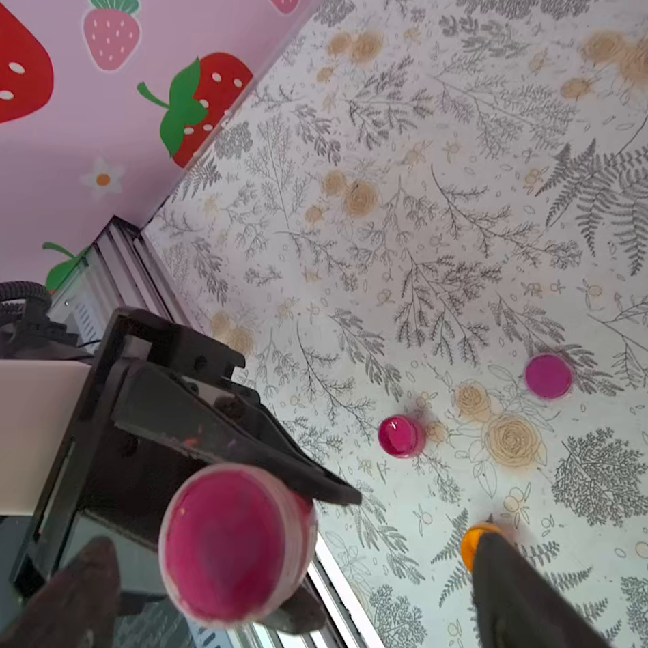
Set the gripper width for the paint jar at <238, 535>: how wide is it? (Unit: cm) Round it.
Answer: 3
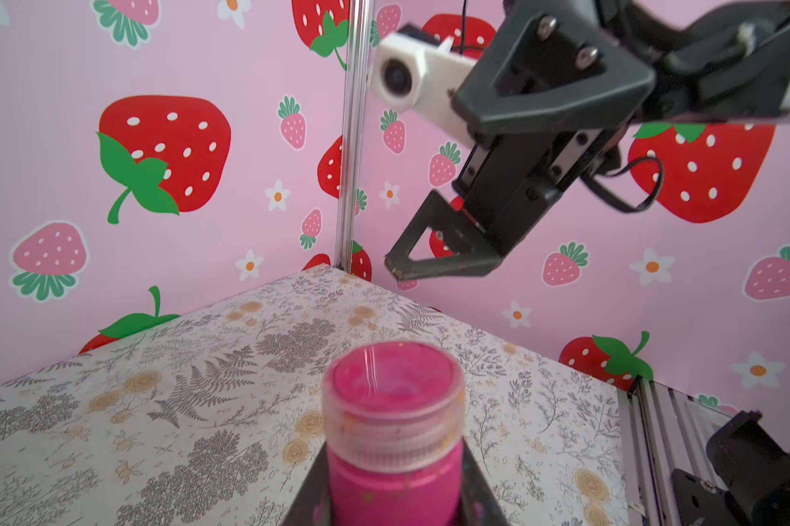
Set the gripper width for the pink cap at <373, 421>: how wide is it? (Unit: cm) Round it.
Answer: 3
